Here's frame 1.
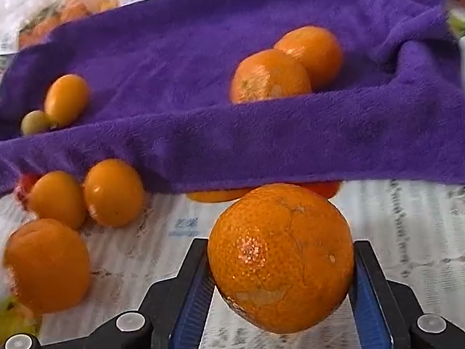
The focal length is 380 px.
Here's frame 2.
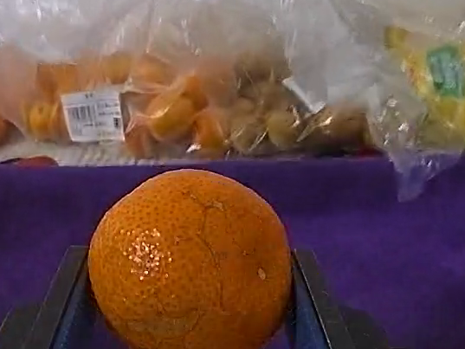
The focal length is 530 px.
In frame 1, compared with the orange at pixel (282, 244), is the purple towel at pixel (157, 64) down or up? Up
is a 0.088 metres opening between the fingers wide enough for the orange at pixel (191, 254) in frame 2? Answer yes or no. Yes
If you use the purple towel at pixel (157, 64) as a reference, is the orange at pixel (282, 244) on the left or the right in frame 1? Right
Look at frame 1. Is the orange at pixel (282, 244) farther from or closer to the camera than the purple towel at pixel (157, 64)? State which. Closer
